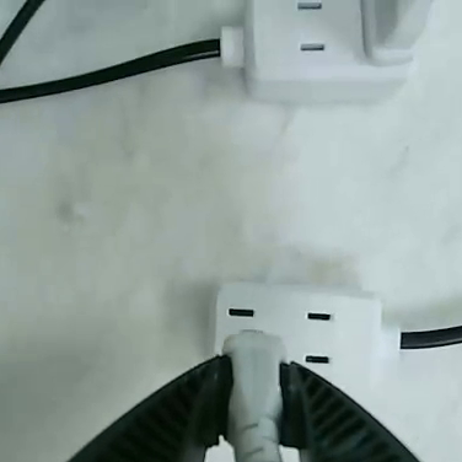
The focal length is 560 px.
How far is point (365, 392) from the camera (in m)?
0.17
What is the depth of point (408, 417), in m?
0.18
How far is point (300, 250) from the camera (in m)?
0.17
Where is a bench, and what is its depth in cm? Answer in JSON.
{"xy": [64, 247], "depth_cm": 16.9}
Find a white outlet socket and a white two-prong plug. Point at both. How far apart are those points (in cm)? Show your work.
White outlet socket: at (305, 321), depth ≈ 16.4 cm
White two-prong plug: at (251, 388), depth ≈ 12.3 cm
Offset across the image ≈ 1.9 cm
Depth offset = 16.4 - 12.3 = 4.1 cm
Distance = √(offset across the image² + depth offset²) = √(1.9² + 4.1²) = 4.5 cm
